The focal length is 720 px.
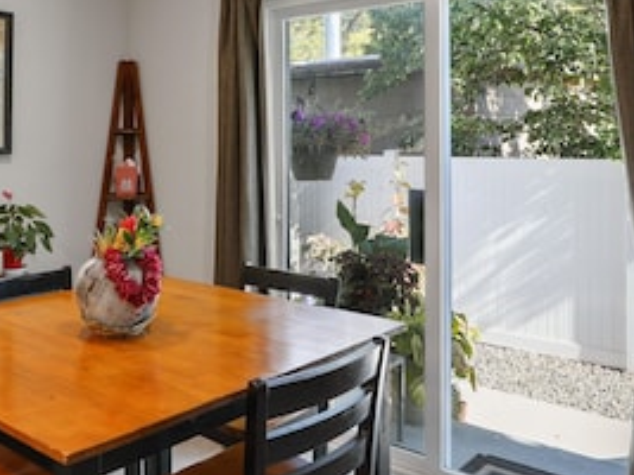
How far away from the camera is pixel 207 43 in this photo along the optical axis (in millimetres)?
3504

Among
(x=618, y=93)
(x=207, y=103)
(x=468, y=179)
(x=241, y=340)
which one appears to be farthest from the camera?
(x=207, y=103)

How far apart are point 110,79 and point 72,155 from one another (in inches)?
18.8

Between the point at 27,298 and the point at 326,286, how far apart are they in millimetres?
982

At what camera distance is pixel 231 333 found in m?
1.97

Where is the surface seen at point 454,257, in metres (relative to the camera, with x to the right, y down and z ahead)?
(0.54, 0.07, 2.95)

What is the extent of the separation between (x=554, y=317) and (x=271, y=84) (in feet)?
5.25

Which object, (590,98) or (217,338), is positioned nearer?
(217,338)

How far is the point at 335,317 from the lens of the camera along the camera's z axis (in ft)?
7.16

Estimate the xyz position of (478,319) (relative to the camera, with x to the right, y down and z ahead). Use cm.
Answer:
(62, 31, 296)

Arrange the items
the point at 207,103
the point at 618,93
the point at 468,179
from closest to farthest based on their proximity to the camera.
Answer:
the point at 618,93
the point at 468,179
the point at 207,103

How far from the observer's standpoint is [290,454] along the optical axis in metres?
1.50

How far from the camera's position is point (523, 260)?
9.21 feet

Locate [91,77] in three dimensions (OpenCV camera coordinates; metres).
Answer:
(-1.21, -0.86, 3.69)

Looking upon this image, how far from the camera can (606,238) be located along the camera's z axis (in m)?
2.63

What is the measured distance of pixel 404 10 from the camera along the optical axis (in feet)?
9.72

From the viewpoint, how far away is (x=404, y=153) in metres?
3.03

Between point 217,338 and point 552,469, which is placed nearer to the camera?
point 217,338

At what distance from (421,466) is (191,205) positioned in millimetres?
1639

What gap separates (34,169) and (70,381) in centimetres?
221

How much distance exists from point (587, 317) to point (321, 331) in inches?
46.2

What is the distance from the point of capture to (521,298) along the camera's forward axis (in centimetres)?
284

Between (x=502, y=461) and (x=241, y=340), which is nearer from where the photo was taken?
(x=241, y=340)
